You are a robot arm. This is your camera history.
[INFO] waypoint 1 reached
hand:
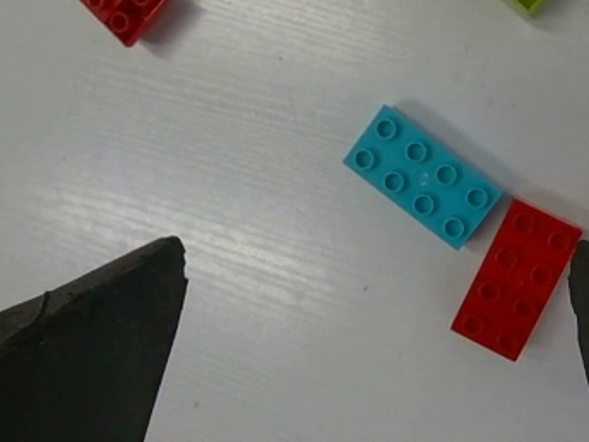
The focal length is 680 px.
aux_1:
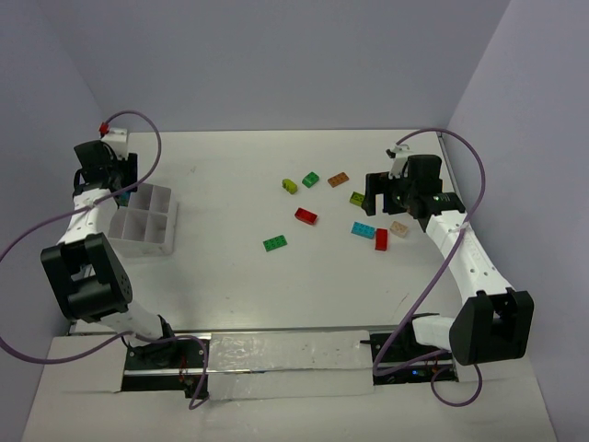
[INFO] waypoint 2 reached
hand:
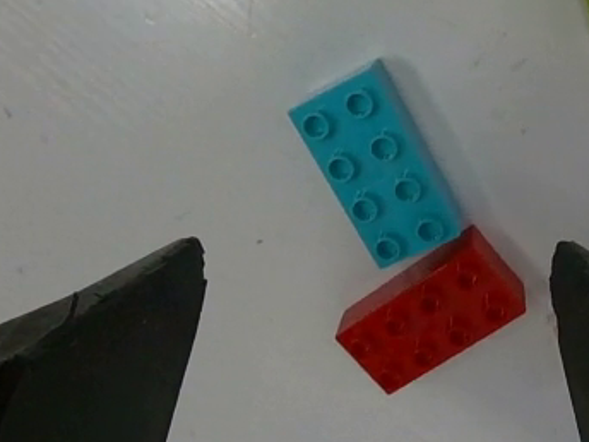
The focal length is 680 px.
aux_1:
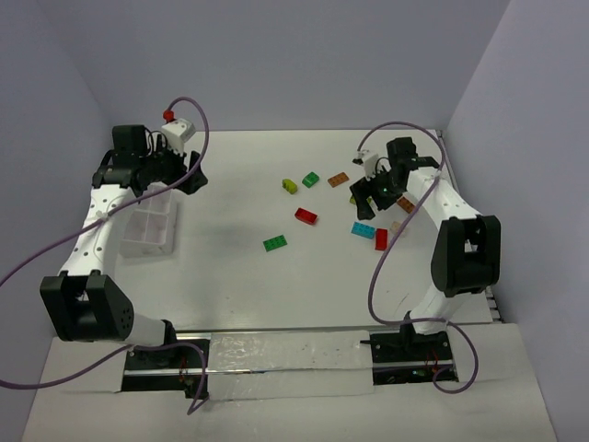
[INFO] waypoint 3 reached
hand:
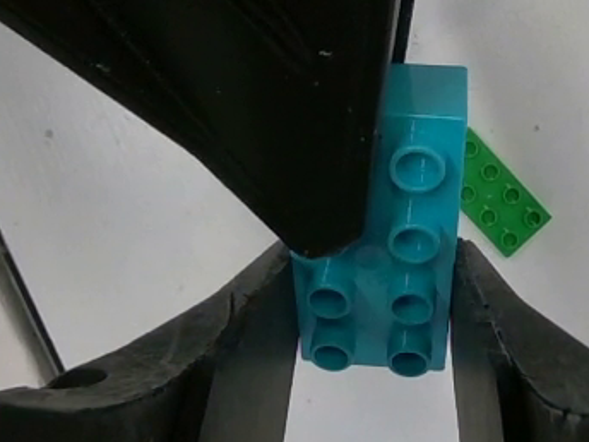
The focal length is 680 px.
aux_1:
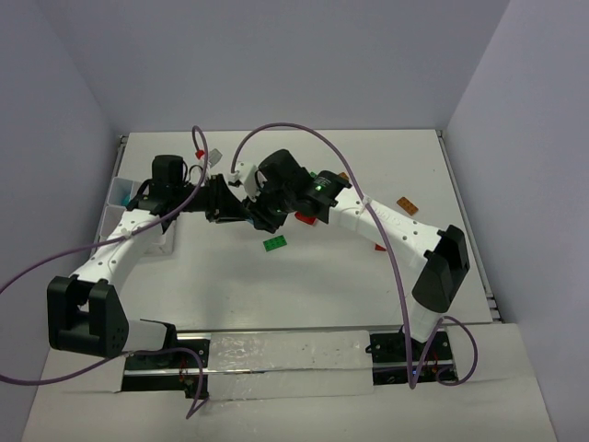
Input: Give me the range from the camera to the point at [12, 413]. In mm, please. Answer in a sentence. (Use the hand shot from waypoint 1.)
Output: The camera is 94 millimetres from the point at [12, 413].
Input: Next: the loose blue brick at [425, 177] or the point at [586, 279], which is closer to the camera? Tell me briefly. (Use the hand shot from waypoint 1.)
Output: Should be the point at [586, 279].
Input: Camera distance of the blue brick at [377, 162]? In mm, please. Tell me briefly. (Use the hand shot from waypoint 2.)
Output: 216 millimetres.
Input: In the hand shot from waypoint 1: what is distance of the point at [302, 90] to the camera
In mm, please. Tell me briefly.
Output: 312 millimetres, roughly.
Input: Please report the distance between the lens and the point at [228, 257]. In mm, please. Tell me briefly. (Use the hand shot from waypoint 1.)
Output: Maybe 335 millimetres.
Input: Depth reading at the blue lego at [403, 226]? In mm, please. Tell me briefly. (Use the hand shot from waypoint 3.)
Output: Around 123 millimetres.
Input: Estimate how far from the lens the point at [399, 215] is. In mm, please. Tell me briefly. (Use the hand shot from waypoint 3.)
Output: 126 millimetres or so.
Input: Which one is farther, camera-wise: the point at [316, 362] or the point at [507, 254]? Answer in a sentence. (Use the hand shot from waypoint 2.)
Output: I'd go with the point at [316, 362].
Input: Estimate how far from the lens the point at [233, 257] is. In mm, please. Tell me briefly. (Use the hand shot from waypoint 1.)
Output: Around 334 millimetres.
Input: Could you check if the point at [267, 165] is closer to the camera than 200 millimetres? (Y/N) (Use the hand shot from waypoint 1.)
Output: N
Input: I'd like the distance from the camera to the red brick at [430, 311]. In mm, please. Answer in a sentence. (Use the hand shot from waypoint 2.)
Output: That's 235 millimetres.
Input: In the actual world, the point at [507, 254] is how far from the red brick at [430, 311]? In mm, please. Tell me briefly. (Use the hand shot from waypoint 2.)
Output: Just about 35 millimetres.
